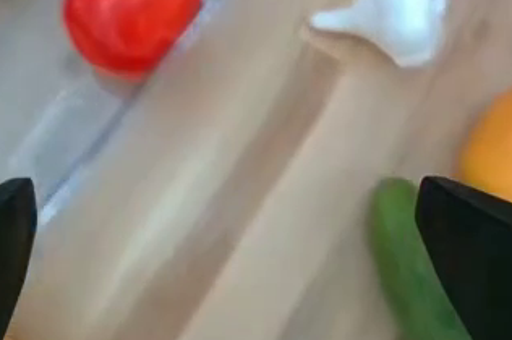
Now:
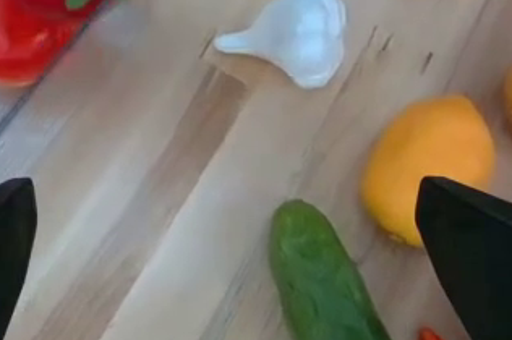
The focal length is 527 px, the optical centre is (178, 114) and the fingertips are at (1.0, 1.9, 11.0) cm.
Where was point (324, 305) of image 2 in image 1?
[427, 279]
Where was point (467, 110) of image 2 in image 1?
out of view
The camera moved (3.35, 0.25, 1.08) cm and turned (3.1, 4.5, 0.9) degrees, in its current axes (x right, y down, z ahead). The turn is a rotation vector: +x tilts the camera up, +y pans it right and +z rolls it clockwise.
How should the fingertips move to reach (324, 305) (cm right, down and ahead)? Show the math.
Match in image 1: (427, 279)
Lens distortion: small
Without the rotation = (427, 279) rotated by (-3.1, -4.5, -0.9) degrees = (385, 301)
Parallax in x = 385 − 324 = 61 px
Pixels from centre = 385 − 178 = 207 px
Depth = (focal length × move right − pixels from centre × move ahead) ÷ parallax = (527 × 3.35 − 207 × 1.08) ÷ 61 = (1765.45 − 223.56) ÷ 61 = 1541.89 ÷ 61 = 25.3 cm
Right of the camera = (x − centre x) × depth ÷ focal length = (324 − 178) × 25.3 ÷ 527 = 7.0 cm
Down from the camera = (y − centre y) × depth ÷ focal length = (305 − 114) × 25.3 ÷ 527 = 9.2 cm
From the fingertips = (right, down, depth) − fingertips = (7.0, 9.2, 25.3) − (1.0, 1.9, 11.0) = (6.0, 7.3, 14.3) cm
Between the fingers? no
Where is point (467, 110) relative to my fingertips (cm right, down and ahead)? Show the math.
Match in image 1: out of view, so can't triangulate
Estimated depth ≈ 26.4 cm
Right of the camera = (x − centre x) × depth ÷ focal length = (467 − 178) × 26.4 ÷ 527 = 14.5 cm
Down from the camera = (y − centre y) × depth ÷ focal length = (110 − 114) × 26.4 ÷ 527 = -0.2 cm
From the fingertips = (right, down, depth) − fingertips = (14.5, -0.2, 26.4) − (1.0, 1.9, 11.0) = (13.5, -2.1, 15.4) cm
Between the fingers? no
